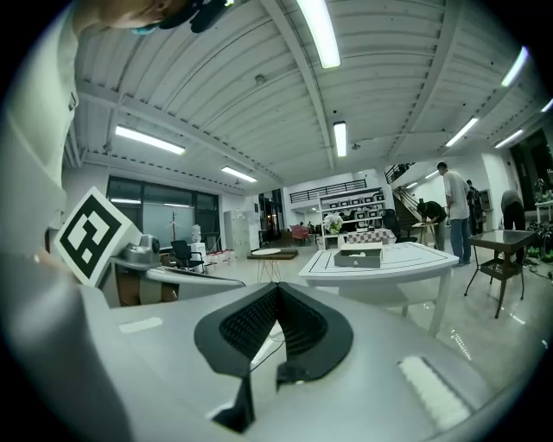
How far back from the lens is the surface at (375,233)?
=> 204 cm
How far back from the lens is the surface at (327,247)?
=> 397 cm
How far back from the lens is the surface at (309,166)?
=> 380 cm
